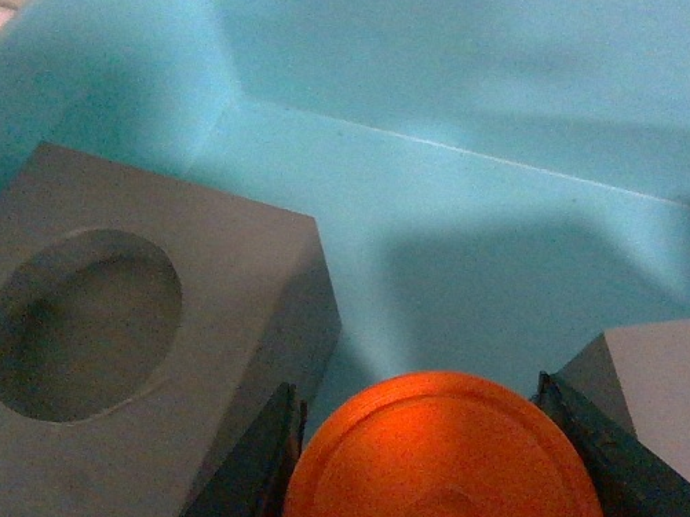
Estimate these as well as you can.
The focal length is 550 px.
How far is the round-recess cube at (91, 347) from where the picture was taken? about 0.142 metres
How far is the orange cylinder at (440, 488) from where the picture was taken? about 0.077 metres
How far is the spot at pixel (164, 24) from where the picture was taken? about 0.213 metres
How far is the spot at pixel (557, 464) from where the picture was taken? about 0.078 metres
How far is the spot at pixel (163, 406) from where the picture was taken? about 0.124 metres
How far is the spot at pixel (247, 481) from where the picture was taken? about 0.072 metres
